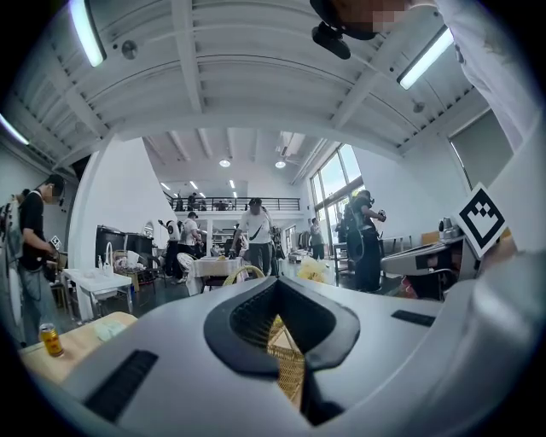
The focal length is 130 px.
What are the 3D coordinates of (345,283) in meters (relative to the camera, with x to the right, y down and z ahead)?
(1.337, 1.282, 2.066)

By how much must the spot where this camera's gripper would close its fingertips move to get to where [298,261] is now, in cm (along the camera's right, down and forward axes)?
(94.3, 180.5, 485.0)

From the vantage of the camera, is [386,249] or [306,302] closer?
[306,302]

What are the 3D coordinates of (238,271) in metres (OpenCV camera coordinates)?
(-0.076, 0.119, 0.254)

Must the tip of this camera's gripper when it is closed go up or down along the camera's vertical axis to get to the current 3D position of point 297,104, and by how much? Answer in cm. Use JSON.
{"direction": "up", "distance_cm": 153.8}

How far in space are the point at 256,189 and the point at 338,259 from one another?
188.18 inches

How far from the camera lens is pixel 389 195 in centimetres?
239.3

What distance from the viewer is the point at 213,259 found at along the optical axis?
5.140 ft

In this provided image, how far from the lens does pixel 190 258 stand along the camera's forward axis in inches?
64.96

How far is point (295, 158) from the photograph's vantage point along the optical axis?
227.87 inches

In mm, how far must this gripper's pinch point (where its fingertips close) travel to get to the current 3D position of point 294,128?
1897

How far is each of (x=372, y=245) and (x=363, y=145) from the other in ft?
5.46

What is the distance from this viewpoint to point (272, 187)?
20.521ft

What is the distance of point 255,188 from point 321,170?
3216mm

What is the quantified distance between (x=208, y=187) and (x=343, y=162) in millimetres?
5745

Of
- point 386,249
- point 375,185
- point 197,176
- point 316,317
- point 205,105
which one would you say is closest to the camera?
point 316,317

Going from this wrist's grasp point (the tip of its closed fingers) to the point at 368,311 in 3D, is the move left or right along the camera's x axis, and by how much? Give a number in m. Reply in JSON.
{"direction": "right", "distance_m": 0.041}

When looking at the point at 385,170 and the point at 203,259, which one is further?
the point at 385,170

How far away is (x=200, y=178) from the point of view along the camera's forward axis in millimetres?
5295

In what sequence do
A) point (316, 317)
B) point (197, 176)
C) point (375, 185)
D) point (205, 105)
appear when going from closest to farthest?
point (316, 317)
point (205, 105)
point (375, 185)
point (197, 176)

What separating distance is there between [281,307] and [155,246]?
3.83m

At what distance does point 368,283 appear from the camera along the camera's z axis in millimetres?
1534

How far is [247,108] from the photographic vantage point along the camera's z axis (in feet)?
4.30

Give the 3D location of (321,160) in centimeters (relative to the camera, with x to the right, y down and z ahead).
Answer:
(202.6, -237.4, 516.7)

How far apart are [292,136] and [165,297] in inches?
222.05

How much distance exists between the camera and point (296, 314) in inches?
2.95
